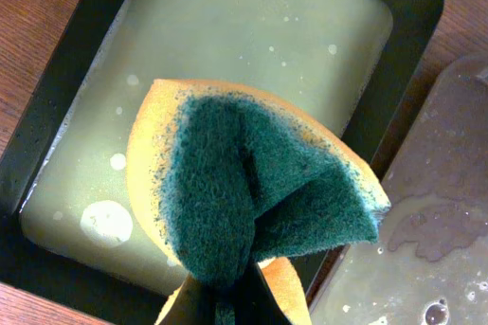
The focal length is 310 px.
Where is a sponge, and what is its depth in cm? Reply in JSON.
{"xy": [251, 187], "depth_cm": 8.2}
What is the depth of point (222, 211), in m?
0.074
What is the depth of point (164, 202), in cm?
7.1
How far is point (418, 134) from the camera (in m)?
0.234
